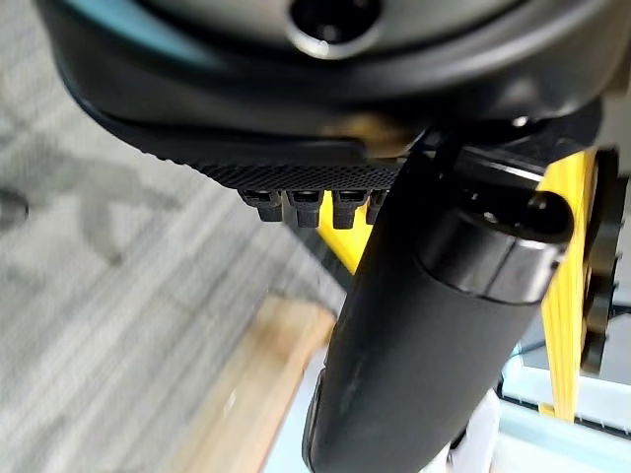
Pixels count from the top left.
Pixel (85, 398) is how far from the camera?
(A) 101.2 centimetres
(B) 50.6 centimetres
B
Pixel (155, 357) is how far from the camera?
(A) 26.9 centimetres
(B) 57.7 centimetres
B
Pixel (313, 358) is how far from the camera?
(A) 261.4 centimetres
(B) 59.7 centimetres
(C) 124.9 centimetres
B
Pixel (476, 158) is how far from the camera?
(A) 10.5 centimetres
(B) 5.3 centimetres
B
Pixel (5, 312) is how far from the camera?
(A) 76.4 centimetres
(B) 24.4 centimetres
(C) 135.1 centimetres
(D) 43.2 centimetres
D
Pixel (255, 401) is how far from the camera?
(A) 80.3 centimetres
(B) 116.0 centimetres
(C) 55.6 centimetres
C
